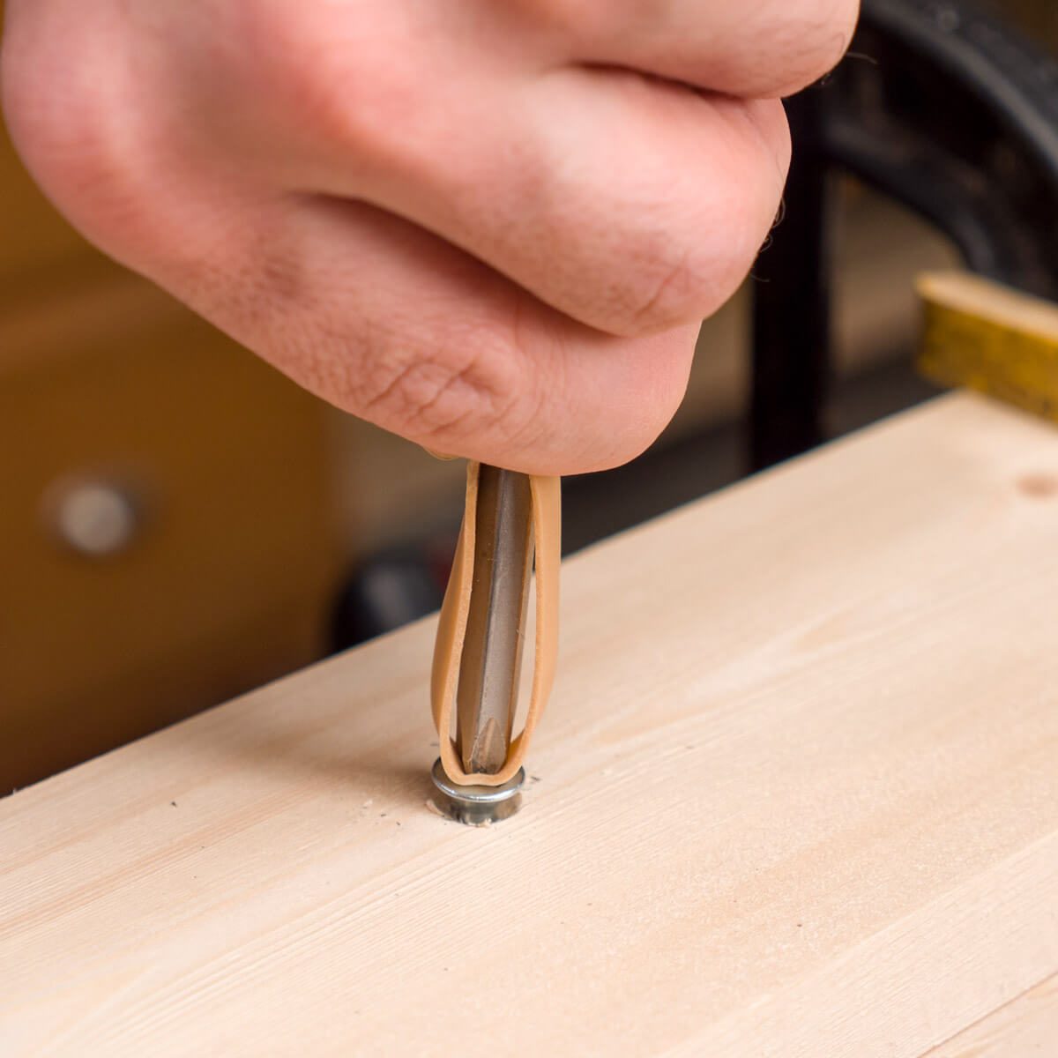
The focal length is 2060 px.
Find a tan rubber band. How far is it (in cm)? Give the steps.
Location: (458, 628)
Endpoints: (465, 783), (534, 475)
Span in pixels = √((534 - 465)² + (783 - 475)²) = 316 px
Physical span ≈ 3.5 cm
Distance = focal length × physical span / span in pixels = 2060 × 3.5 / 316 = 22.8 cm
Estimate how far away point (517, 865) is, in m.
0.228
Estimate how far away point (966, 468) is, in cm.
30.4
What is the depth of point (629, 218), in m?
0.182
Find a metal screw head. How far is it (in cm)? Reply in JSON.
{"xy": [476, 798], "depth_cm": 23.2}
